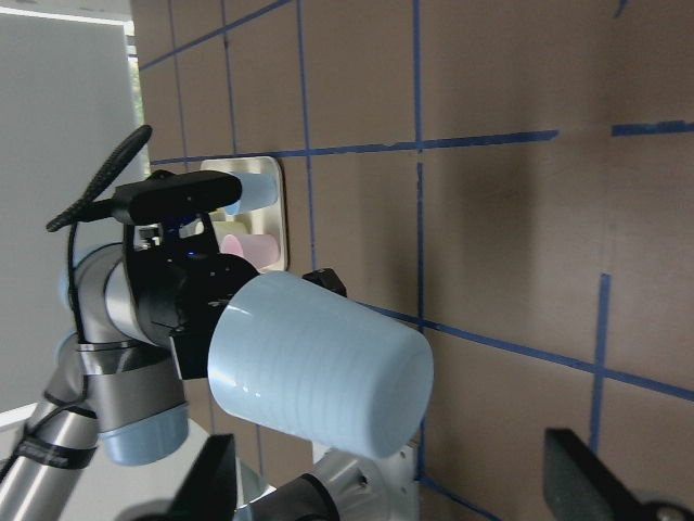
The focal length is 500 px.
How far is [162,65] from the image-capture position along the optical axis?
3.842 ft

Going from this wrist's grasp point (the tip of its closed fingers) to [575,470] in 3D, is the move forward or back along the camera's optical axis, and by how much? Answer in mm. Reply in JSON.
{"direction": "back", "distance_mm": 36}

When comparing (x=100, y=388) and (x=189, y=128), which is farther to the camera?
(x=189, y=128)

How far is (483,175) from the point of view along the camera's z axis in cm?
57.8

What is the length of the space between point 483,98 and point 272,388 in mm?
435

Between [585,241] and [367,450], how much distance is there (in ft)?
1.19

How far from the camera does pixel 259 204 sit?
0.88 m

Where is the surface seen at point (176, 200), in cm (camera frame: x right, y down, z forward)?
(-11.2, -4.0, 32.7)

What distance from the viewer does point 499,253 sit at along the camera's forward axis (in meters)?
0.58

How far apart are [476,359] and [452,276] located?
0.357 ft

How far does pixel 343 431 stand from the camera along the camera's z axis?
24.5 centimetres

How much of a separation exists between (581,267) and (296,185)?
0.49m

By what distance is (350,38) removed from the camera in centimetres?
69.8

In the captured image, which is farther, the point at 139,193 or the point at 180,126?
the point at 180,126

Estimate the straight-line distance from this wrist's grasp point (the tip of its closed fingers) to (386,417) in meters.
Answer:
0.09

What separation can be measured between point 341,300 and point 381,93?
1.516 feet

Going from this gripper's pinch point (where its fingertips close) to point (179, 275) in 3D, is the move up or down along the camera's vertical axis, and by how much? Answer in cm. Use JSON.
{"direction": "up", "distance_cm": 5.0}

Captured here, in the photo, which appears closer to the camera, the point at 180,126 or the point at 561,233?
the point at 561,233

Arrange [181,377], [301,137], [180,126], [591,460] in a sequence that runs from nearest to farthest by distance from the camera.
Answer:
[591,460] < [181,377] < [301,137] < [180,126]

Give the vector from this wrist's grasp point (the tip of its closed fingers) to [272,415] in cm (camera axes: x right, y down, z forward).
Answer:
(-5.1, 2.1, 10.1)

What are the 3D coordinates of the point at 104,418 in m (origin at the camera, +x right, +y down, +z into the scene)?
(-0.191, 0.122, 0.394)

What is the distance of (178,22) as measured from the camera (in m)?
1.07

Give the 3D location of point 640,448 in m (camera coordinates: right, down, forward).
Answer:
(0.291, 0.186, 0.499)

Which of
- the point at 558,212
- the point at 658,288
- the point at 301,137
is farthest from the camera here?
the point at 301,137

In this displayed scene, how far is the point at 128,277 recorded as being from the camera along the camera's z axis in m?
0.33

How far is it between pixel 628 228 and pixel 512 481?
34.6 centimetres

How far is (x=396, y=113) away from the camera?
65.9cm
